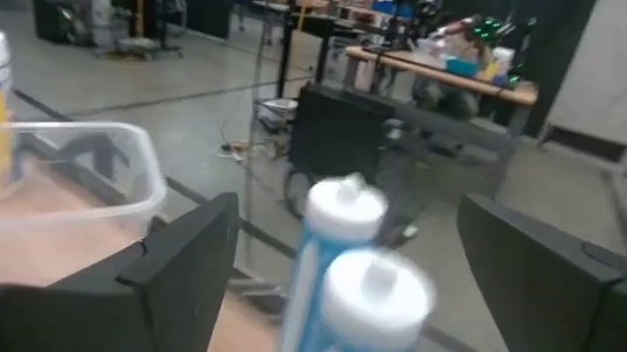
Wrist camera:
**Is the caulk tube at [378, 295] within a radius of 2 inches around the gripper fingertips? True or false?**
false

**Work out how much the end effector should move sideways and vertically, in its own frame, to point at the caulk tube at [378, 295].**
right by 0.7 inches; down by 2.5 inches

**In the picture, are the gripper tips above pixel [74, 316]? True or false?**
true

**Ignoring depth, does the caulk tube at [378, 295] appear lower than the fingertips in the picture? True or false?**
true

